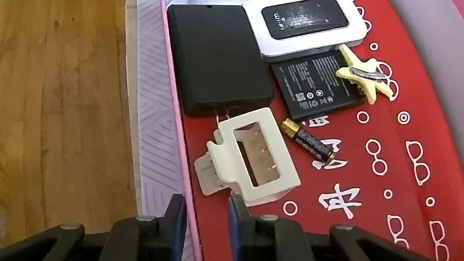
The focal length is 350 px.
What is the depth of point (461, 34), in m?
0.191
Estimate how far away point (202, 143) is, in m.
0.224
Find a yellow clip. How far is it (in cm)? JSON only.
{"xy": [368, 75], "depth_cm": 23.2}
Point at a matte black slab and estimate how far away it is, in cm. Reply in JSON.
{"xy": [218, 59], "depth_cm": 23.2}
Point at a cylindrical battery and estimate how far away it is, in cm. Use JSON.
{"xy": [308, 144], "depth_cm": 22.3}
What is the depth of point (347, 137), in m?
0.230
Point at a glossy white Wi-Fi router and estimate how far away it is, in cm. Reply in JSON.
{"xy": [306, 24], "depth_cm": 25.5}
